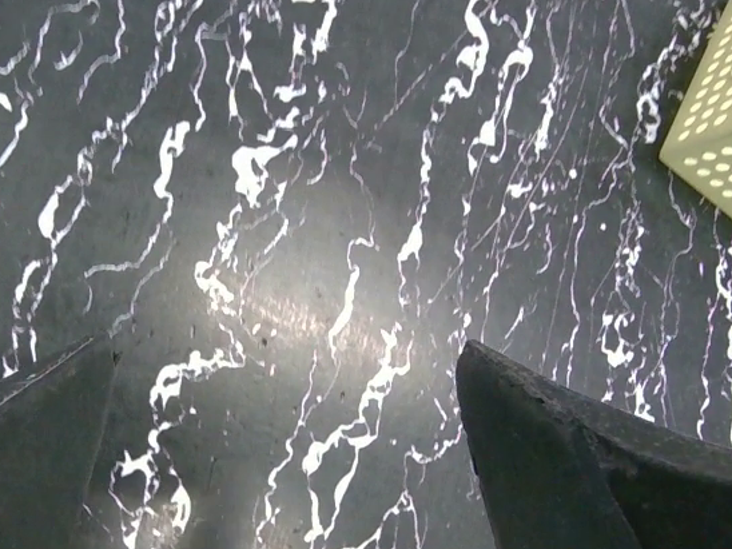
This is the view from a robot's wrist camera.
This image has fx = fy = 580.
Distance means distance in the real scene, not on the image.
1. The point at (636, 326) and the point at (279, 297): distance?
~29.2 cm
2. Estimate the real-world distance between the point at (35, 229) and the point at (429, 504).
31.4 cm
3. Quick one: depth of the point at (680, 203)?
Estimated at 51.9 cm.
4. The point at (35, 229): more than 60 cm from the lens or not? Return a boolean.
false
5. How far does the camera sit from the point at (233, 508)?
35.2 cm from the camera.
